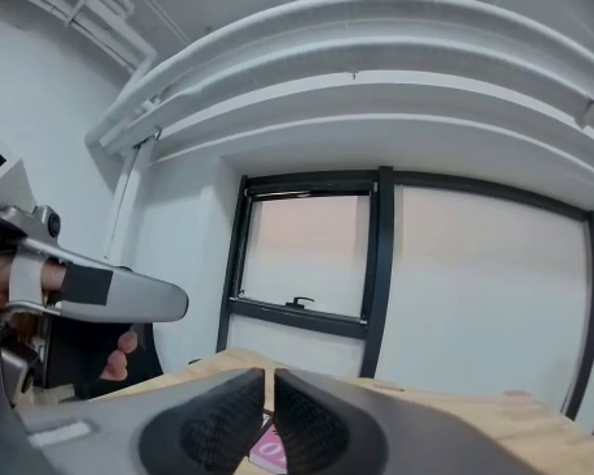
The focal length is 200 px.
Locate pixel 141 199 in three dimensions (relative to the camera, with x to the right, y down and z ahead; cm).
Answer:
(-122.6, -35.4, 130.4)

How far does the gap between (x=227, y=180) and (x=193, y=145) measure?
42.7cm

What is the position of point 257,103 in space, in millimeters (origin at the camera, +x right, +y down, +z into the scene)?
(-202, -782, 1045)

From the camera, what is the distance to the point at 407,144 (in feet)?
3.074

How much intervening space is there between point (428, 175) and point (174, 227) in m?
1.620

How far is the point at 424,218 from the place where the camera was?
42.94 inches

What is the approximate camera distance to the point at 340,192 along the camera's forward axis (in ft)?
4.006

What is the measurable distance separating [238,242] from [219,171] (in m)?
0.475

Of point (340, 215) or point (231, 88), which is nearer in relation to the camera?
point (231, 88)

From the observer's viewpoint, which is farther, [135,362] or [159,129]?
[159,129]

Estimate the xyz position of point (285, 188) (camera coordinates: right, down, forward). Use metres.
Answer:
(-0.074, -0.325, 1.308)

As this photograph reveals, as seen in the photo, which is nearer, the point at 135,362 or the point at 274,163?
the point at 135,362

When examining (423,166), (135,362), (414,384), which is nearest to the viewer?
(135,362)

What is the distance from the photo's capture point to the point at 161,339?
94.3 centimetres

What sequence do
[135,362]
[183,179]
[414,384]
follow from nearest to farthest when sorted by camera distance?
[135,362], [414,384], [183,179]

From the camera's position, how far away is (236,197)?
1342mm

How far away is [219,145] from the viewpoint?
3.946 ft

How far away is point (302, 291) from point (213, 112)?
1269 mm

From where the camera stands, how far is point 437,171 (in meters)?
1.086

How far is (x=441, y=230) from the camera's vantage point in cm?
104.7

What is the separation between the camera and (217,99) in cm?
92.9

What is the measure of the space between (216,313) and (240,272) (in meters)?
0.323

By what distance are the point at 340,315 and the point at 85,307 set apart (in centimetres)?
113.8
